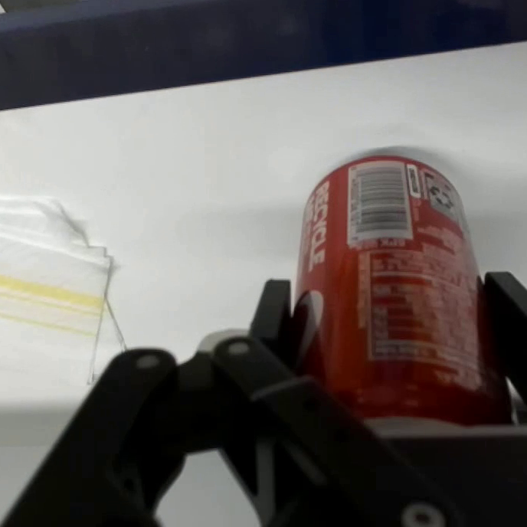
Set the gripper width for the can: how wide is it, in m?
0.049 m
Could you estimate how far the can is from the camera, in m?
0.125 m
